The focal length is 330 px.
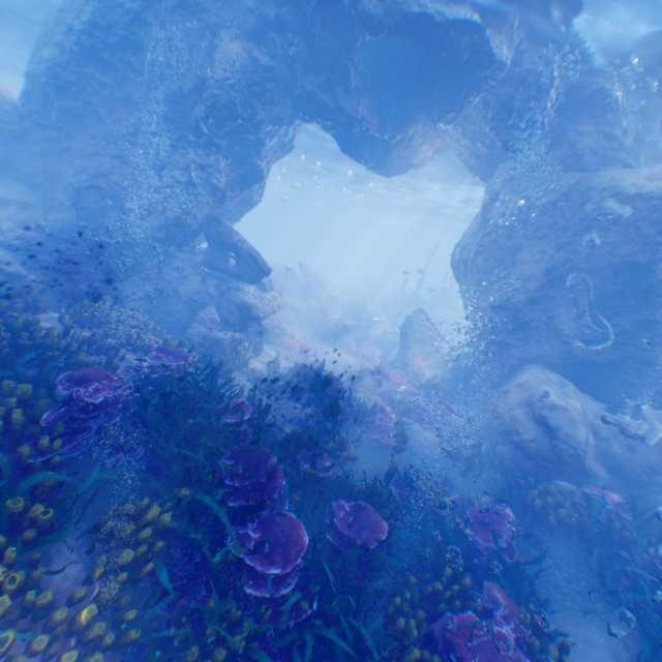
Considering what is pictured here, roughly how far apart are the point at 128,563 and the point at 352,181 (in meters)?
35.7

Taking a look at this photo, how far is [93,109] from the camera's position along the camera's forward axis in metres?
12.2

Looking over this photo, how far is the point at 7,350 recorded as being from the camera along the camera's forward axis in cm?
600

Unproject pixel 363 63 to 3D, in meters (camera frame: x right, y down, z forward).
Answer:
(1.11, -9.11, 11.28)

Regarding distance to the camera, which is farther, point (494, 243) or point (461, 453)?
point (494, 243)

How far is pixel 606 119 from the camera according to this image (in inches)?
415

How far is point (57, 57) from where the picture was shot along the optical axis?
37.4 feet

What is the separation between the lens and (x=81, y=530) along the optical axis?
4191mm

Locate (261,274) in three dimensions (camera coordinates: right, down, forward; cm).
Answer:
(-293, -237, 1391)

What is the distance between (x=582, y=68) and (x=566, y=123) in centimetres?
146

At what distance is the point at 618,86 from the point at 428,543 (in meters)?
14.3

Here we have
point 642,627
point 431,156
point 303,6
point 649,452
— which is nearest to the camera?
point 642,627

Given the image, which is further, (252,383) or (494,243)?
(494,243)

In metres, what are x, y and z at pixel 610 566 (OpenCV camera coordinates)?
(5.85, 4.92, 6.92)

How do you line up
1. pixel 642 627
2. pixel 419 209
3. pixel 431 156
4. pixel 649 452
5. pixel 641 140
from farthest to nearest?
1. pixel 419 209
2. pixel 431 156
3. pixel 641 140
4. pixel 649 452
5. pixel 642 627

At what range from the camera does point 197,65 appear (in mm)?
11094

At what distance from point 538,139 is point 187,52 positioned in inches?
471

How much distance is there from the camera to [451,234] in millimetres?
52562

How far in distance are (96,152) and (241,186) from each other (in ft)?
17.6

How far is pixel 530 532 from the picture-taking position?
796 cm

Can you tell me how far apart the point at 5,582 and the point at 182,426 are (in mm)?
2711

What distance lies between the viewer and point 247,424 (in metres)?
7.43

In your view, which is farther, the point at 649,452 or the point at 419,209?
the point at 419,209
